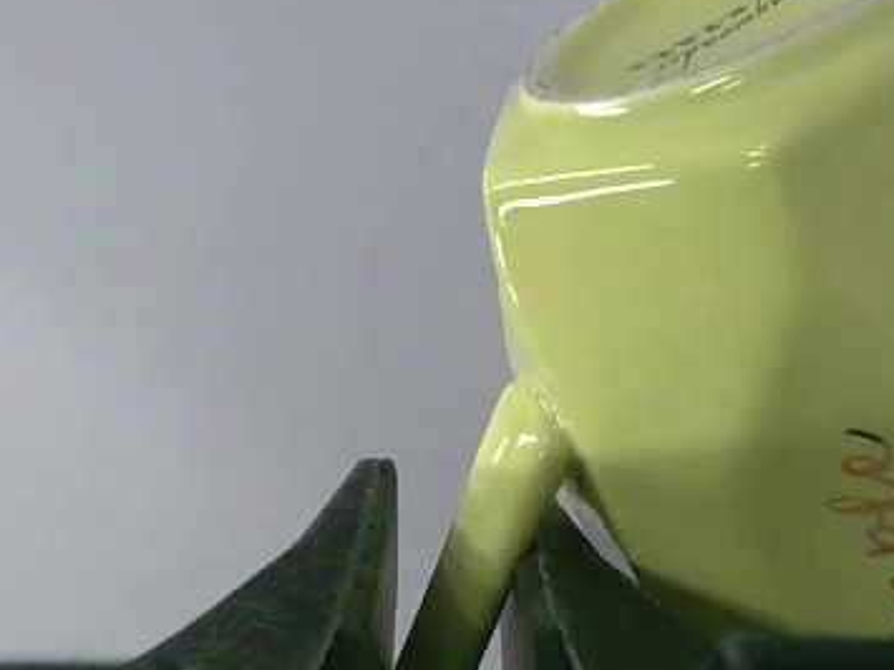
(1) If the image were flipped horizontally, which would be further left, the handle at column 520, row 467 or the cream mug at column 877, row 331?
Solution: the cream mug
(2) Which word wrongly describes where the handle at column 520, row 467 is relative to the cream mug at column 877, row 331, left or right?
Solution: right
